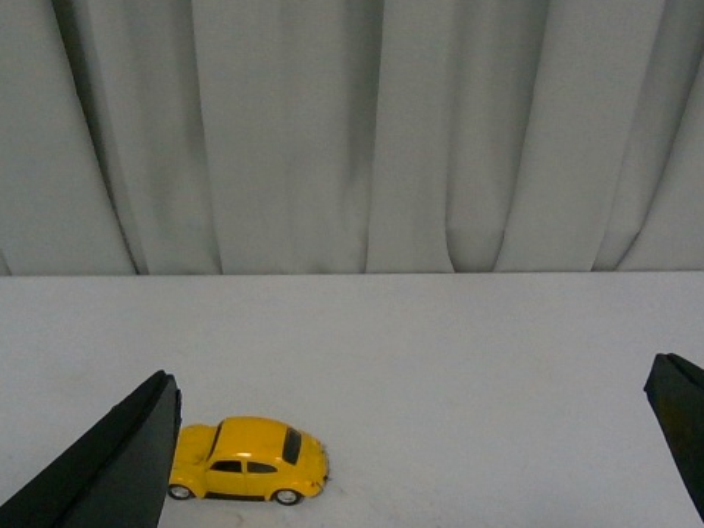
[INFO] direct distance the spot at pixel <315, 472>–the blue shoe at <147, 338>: not in this picture
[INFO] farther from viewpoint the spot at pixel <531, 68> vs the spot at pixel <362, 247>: the spot at pixel <362, 247>
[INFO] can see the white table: yes
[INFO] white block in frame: no
